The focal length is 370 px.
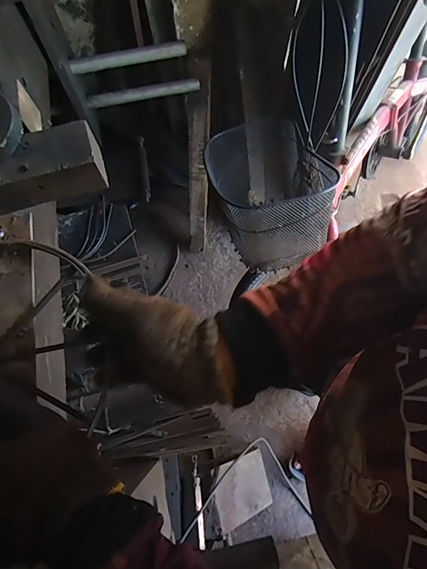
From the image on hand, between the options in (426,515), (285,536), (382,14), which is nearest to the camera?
(426,515)

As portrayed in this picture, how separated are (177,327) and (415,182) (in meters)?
1.55

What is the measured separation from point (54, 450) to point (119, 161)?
3.448 feet

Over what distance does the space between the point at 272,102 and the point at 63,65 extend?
1.832 ft

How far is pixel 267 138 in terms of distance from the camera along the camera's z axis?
40.43 inches

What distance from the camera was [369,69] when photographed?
0.71m

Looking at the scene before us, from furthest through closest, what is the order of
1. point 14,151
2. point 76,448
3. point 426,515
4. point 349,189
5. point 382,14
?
point 349,189, point 382,14, point 14,151, point 76,448, point 426,515

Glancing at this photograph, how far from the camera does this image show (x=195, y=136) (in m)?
1.06

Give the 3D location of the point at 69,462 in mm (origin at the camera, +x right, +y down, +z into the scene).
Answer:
(-106, 132, 273)

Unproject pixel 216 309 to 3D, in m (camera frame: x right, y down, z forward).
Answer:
(0.011, 0.089, 1.332)

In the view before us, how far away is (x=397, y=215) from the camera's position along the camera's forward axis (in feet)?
0.98

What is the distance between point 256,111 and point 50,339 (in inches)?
32.38

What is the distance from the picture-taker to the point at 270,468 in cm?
118.7

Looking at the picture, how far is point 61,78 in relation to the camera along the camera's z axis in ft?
2.20

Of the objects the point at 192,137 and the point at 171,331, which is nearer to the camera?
the point at 171,331

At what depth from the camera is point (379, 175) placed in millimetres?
1459

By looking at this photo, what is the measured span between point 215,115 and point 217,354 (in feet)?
3.06

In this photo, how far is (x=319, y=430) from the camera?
368 mm

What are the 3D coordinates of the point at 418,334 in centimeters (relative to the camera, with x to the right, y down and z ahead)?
(14.1, 3.4, 25.4)

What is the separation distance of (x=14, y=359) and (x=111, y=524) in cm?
16.4

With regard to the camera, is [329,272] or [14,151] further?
[14,151]

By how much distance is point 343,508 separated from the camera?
11.72 inches

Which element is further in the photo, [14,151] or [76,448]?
[14,151]
